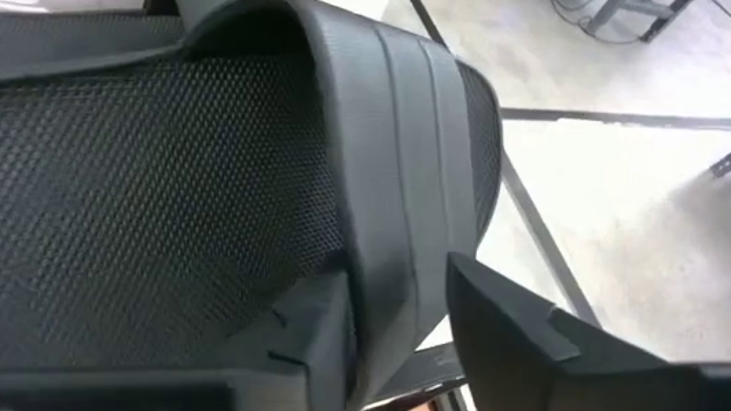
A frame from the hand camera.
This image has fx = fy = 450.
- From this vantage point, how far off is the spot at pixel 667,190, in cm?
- 213.4 centimeters
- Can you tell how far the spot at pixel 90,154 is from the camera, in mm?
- 107 millimeters
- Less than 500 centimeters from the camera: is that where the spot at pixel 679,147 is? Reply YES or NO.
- YES
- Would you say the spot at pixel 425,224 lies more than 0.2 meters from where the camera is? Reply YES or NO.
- NO
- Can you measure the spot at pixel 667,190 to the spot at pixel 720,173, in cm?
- 53.6 centimeters
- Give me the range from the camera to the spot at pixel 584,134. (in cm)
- 217.7 centimeters
